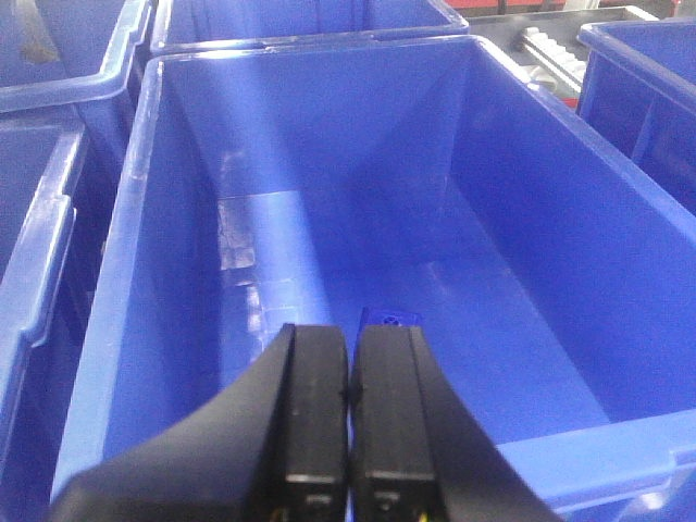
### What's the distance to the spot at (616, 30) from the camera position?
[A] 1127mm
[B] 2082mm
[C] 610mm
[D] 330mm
C

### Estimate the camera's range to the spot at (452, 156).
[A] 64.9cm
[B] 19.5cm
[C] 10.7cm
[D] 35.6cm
A

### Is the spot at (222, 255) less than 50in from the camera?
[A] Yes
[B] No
A

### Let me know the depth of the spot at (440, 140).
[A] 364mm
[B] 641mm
B

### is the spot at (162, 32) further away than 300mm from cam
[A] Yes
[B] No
A

